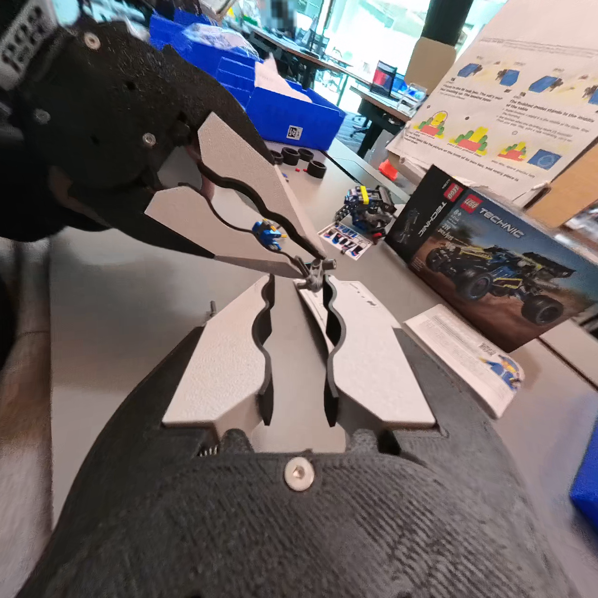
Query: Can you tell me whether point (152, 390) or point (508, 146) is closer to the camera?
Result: Point (152, 390).
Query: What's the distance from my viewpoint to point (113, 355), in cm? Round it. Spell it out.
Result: Nineteen centimetres.
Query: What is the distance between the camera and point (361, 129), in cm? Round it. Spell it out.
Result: Four hundred thirty-three centimetres.
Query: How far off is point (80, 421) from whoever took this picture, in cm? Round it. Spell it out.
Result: Sixteen centimetres.
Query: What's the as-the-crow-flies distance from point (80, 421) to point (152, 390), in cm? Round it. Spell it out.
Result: Fourteen centimetres.
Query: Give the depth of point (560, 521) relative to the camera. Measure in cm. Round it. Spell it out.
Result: Twenty-one centimetres.
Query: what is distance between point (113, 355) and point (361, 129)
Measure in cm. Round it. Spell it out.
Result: Five hundred twenty-three centimetres.
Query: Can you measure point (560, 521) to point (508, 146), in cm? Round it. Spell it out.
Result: Forty-nine centimetres.
